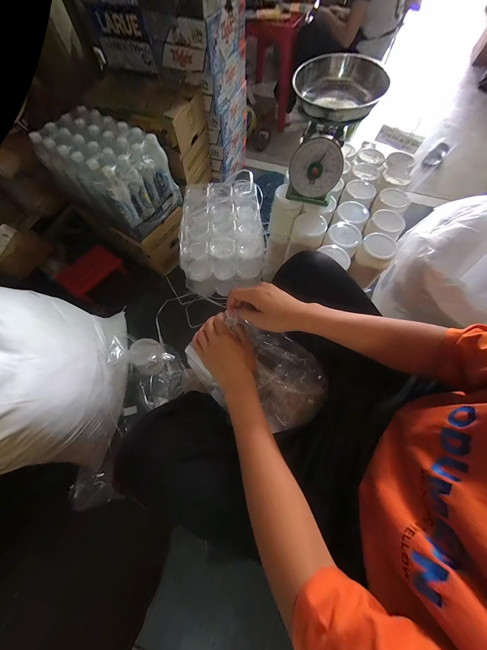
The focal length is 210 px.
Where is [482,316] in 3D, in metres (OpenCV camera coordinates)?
(0.550, -0.019, 0.489)

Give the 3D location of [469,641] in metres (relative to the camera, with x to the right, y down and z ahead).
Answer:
(0.148, 0.207, 0.139)

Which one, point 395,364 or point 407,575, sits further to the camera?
point 395,364

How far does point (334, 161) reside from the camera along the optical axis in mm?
537

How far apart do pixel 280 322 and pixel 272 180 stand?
129.4 cm

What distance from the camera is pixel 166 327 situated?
1.09 meters

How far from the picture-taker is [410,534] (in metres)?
0.20

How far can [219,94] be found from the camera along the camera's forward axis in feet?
2.88

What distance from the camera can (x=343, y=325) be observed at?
1.126 feet

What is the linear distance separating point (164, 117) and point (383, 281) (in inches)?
37.40

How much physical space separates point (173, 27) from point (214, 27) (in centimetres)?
14.3

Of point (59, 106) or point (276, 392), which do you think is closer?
point (276, 392)

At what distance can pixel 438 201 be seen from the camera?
1.48 m

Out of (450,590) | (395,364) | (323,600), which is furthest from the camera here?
(395,364)

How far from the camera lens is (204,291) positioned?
3.078 feet

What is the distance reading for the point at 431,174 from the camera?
5.732 feet

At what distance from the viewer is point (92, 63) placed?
1.04m

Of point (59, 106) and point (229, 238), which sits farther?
point (59, 106)

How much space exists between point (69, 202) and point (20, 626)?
1478mm

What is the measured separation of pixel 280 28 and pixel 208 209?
1.66 m

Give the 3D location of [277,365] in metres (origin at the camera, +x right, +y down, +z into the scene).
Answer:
(0.066, 0.077, 0.405)

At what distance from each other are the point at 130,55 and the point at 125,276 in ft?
2.85

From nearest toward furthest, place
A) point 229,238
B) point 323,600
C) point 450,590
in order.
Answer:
1. point 450,590
2. point 323,600
3. point 229,238
